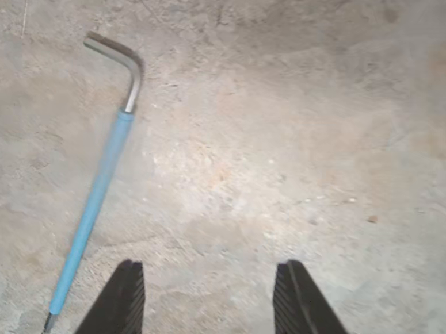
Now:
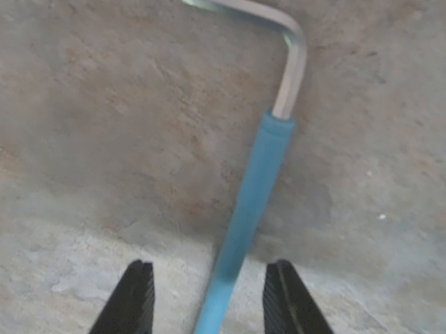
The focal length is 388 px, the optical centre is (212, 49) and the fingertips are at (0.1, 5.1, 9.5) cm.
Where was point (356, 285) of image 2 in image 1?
[167, 218]
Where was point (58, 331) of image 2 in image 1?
out of view
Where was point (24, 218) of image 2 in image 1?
out of view
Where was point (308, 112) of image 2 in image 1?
[144, 112]
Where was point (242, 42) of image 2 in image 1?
[113, 70]
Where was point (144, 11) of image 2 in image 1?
[67, 47]
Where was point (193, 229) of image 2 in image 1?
[80, 172]
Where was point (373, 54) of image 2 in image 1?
[175, 86]
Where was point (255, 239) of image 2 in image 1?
[113, 182]
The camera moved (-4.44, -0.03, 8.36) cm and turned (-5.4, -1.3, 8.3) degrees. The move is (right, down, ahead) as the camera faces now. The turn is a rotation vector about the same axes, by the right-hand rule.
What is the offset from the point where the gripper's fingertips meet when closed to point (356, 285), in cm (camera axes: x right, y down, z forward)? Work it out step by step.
In image 1: (167, 218)
Lens distortion: small
Without the rotation = (167, 218) rotated by (5.4, 1.3, -8.3) degrees = (199, 180)
Shift in x = 199 - 356 = -157 px
Pixels from centre = 199 - 212 = -13 px
Depth = (focal length * move right - pixels from centre * move ahead) / shift = (388 * (-4.44) - (-13) * 8.36) / (-157) = (-1722.72 - (-108.68)) / (-157) = -1614.04 / (-157) = 10.3 cm
Right of the camera ≈ 3.8 cm
Down from the camera ≈ 5.8 cm
From the fingertips = (right, down, depth) - fingertips = (3.8, 5.8, 10.3) - (0.1, 5.1, 9.5) = (3.7, 0.7, 0.8) cm
Is that point where the fingertips would close? maybe
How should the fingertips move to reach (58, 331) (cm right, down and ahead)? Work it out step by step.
In image 1: out of view, so can't triangulate
Depth by eye ≈ 12.0 cm
Right of the camera ≈ -4.8 cm
Down from the camera ≈ 8.2 cm
From the fingertips = (right, down, depth) - fingertips = (-4.8, 8.2, 12.0) - (0.1, 5.1, 9.5) = (-4.9, 3.1, 2.5) cm
Is that point where the fingertips would close? no
